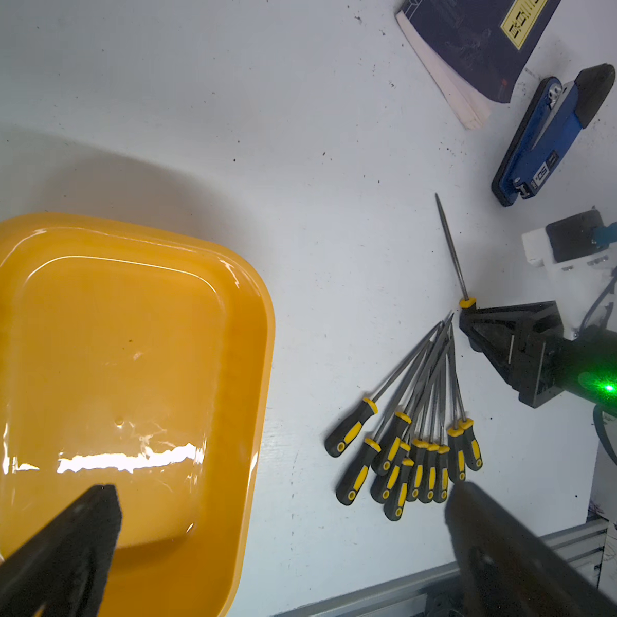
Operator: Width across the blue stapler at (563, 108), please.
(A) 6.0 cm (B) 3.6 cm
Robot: A
